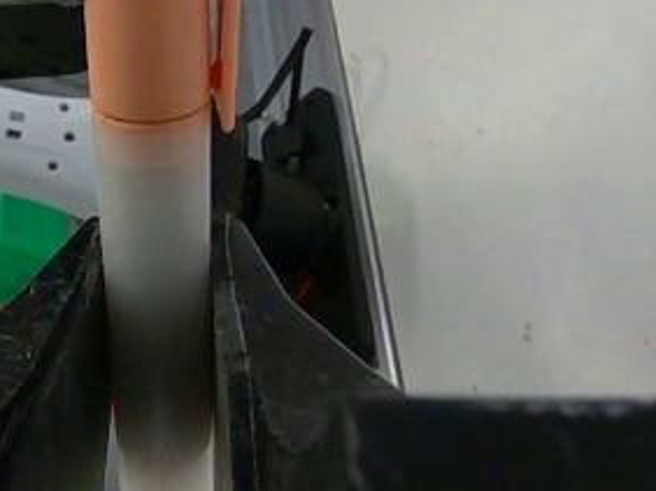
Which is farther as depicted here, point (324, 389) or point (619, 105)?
point (619, 105)

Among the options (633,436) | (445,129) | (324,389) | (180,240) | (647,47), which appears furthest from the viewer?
(445,129)

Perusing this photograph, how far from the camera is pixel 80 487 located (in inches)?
3.60

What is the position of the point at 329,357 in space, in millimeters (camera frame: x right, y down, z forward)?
(0, 10, 90)

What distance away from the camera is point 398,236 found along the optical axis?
0.55 metres

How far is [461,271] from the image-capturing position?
509 millimetres

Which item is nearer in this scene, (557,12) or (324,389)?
(324,389)

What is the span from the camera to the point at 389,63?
0.60m

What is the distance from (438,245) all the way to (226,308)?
16.96 inches

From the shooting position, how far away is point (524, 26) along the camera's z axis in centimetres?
51.4

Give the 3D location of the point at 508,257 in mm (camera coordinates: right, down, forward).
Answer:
(90, 4, 487)

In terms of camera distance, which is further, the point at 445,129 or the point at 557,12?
the point at 445,129

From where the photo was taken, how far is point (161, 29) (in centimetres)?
9.8

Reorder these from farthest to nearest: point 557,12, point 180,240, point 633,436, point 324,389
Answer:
point 557,12 > point 180,240 > point 324,389 > point 633,436

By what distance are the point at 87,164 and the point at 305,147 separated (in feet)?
0.60

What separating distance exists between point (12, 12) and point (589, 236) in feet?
0.95

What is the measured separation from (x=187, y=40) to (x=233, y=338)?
34 mm

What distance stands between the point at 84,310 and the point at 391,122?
491 millimetres

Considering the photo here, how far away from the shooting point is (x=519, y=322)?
0.47 metres

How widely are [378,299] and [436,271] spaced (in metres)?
0.04

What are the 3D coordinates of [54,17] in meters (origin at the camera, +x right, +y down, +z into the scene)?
(-0.087, -0.073, 0.279)

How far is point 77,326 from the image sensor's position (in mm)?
98

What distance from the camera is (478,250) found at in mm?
503
